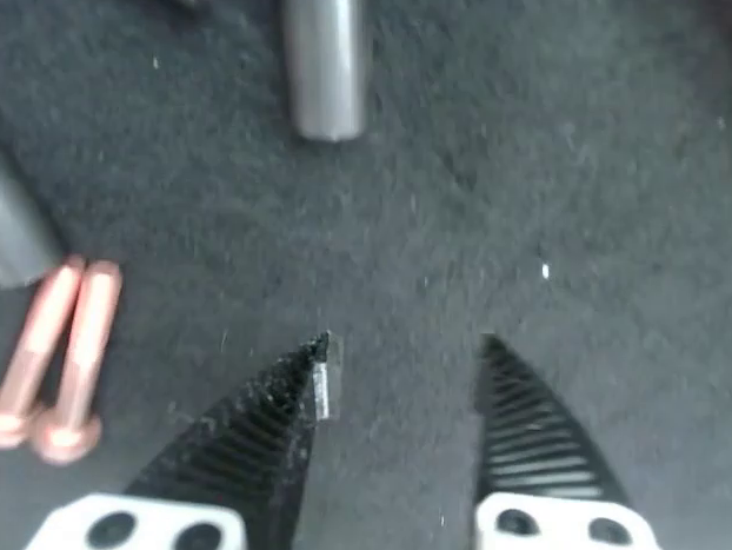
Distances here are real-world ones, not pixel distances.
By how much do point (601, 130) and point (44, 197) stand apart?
0.146 meters

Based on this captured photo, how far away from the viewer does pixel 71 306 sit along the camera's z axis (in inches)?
5.99

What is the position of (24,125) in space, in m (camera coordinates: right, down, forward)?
(-0.088, -0.038, 0.136)

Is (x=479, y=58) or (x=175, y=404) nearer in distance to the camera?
(x=479, y=58)

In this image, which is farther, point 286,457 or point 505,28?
point 505,28

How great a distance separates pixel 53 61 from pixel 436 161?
0.097 meters

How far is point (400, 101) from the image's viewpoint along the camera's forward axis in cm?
12.9

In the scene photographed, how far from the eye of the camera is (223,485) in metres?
0.086

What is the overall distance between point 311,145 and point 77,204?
0.067 m

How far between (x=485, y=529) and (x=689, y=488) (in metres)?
0.164

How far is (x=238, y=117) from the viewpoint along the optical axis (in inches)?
5.35

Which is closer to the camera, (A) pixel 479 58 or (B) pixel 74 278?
(A) pixel 479 58

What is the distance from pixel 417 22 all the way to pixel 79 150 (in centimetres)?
9.2

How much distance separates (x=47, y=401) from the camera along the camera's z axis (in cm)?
17.4

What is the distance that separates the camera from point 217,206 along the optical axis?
14.8 centimetres

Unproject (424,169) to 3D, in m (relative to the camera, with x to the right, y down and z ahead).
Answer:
(0.015, -0.027, 0.137)

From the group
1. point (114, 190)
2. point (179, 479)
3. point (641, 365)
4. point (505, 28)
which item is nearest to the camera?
point (179, 479)

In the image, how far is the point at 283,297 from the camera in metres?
0.161

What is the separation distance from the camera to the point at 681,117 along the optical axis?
12.9 centimetres

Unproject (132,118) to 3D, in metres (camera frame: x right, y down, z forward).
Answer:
(-0.060, -0.040, 0.137)

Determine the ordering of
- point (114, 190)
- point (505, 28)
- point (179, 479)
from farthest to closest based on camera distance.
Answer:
point (114, 190)
point (505, 28)
point (179, 479)

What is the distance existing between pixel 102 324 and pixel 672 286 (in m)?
0.159

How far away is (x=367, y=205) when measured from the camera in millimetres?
144
